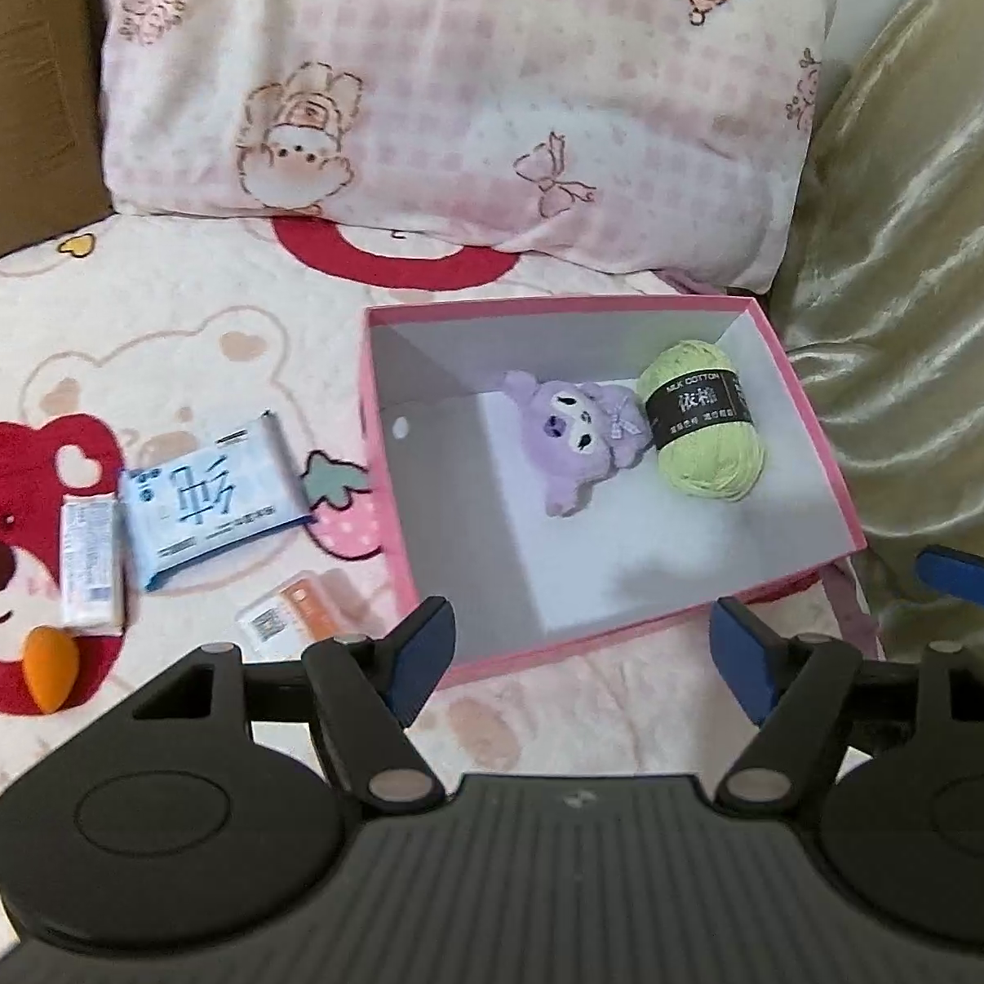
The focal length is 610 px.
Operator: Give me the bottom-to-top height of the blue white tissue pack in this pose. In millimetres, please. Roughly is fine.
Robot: approximately 18 millimeters
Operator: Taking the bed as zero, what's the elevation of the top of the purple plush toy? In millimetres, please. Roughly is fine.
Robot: approximately 34 millimeters
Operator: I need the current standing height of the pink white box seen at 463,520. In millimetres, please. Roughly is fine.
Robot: approximately 105 millimeters
